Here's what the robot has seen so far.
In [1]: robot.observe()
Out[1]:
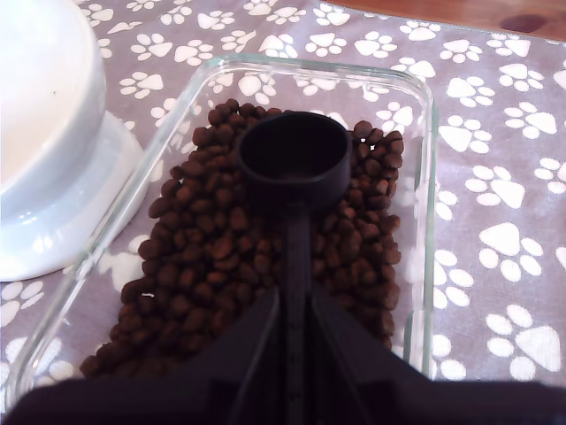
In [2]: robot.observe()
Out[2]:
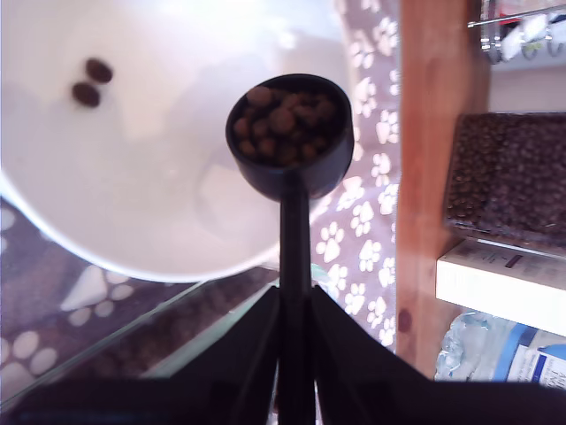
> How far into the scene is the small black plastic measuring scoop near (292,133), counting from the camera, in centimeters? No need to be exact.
about 14 centimeters
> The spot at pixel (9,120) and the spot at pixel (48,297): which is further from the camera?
the spot at pixel (48,297)
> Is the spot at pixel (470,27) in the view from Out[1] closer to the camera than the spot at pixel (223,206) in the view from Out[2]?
nope
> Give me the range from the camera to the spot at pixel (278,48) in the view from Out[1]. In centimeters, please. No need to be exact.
about 32 centimeters
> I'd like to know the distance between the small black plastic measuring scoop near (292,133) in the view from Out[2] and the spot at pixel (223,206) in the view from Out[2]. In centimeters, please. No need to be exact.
about 5 centimeters
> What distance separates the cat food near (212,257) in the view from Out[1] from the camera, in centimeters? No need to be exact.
about 16 centimeters
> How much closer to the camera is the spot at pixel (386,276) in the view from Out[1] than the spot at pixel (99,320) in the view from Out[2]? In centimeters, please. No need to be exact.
5 centimeters
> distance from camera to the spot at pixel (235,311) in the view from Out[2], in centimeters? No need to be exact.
about 18 centimeters
